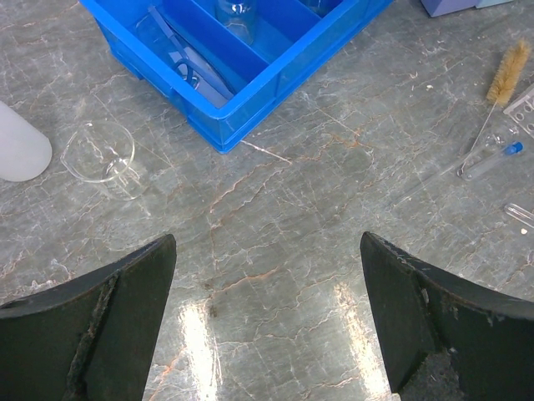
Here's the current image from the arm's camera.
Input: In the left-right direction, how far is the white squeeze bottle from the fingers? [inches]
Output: left: 9.0
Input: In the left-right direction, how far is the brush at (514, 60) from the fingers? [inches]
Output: right: 12.1
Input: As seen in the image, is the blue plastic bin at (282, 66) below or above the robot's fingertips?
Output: above
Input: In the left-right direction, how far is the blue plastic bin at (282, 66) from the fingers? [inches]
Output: right: 0.5
